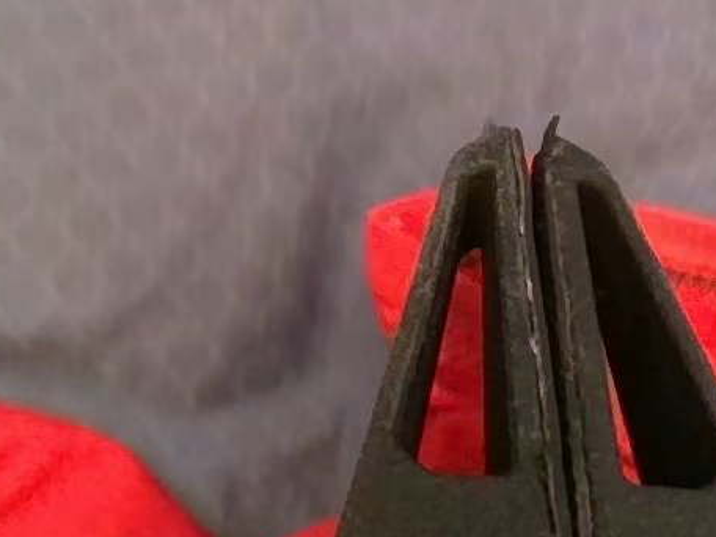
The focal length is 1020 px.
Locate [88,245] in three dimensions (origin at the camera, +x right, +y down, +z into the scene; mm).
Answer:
(-40, -4, 155)

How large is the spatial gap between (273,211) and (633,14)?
6.6cm

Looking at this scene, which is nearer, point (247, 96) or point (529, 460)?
point (529, 460)

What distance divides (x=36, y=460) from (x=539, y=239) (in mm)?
84

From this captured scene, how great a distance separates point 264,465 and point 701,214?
0.260 feet

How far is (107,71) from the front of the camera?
155mm

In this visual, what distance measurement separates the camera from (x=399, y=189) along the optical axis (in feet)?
0.535

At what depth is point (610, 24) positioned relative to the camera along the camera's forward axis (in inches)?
6.35

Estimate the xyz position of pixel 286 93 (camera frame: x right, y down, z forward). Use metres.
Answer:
(-0.011, -0.027, 0.159)

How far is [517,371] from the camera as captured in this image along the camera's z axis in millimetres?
93

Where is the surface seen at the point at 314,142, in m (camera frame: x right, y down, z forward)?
(-0.006, -0.020, 0.160)

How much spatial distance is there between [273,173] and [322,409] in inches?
1.47

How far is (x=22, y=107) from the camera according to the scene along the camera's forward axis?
153 millimetres

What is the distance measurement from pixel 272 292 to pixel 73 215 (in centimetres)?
3.2

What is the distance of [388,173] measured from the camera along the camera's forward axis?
163 mm

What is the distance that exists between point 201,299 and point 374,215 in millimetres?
29

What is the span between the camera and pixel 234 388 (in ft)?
0.521

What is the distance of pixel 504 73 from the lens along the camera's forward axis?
0.163 metres

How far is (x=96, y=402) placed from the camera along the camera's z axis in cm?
15.5
